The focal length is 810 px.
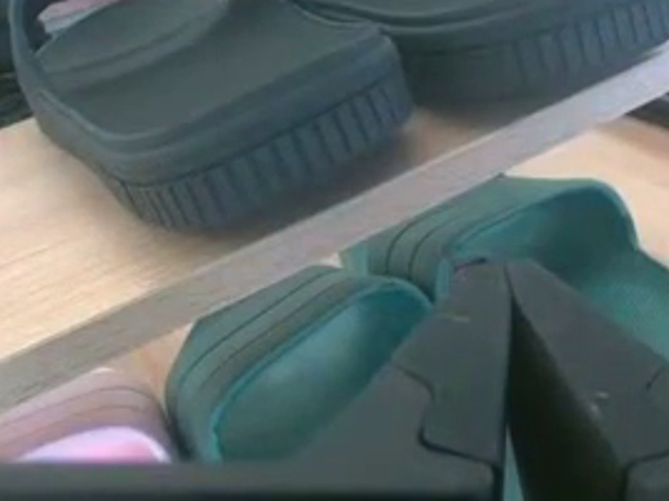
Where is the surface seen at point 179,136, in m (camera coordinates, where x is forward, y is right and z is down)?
(0.175, -0.032, -0.024)

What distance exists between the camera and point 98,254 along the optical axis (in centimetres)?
21.6

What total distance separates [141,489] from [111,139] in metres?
0.153

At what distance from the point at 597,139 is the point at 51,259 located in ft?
1.328

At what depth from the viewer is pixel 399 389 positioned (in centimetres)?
7.1

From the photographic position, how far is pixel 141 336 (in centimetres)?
19.5

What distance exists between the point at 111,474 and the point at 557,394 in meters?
0.051

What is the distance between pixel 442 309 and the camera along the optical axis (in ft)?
0.291

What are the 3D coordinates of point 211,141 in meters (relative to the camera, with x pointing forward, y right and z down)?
(0.176, -0.026, -0.024)

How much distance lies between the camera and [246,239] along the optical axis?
19.7 cm

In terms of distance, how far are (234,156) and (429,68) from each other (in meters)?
0.063

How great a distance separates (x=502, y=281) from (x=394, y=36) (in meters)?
0.127

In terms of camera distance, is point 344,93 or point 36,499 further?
point 344,93

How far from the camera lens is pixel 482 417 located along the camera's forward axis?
6.6 centimetres

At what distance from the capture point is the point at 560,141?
207mm

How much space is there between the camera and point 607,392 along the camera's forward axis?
0.070 metres

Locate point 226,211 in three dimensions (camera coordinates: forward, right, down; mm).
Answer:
(180, -23, -9)

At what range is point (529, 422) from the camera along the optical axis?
88mm

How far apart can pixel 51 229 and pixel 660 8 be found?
18.0 centimetres
